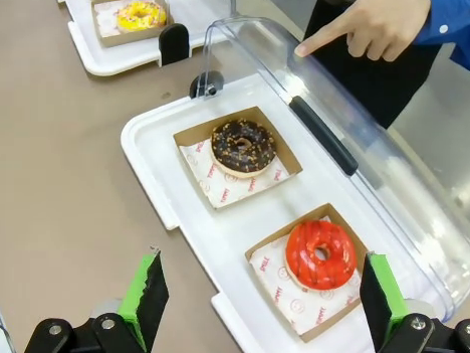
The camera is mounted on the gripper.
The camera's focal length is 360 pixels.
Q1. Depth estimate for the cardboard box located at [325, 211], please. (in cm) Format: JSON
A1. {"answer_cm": 48}

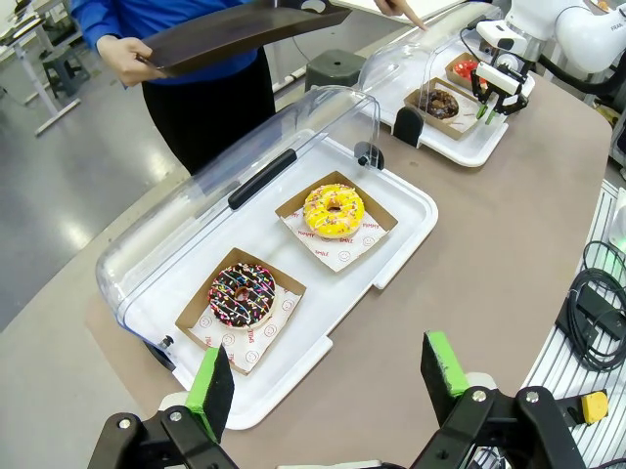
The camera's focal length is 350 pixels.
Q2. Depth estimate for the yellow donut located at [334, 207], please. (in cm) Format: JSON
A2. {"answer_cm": 55}

